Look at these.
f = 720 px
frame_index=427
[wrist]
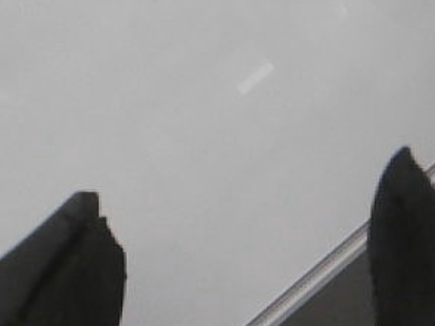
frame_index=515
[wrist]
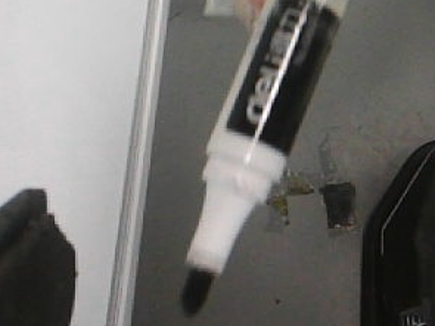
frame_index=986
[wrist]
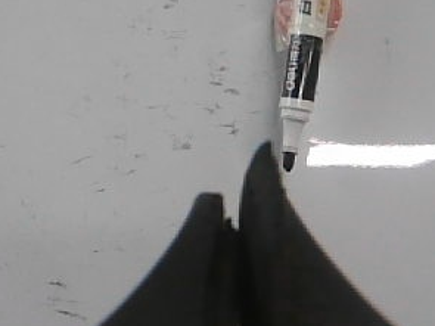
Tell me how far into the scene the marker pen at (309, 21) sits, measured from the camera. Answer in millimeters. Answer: Its depth is about 305 mm.
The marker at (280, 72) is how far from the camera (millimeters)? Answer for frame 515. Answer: It's 140 mm away.
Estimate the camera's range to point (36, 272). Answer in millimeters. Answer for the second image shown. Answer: Around 104 mm.
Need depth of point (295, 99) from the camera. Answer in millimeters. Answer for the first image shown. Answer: It's 369 mm away.
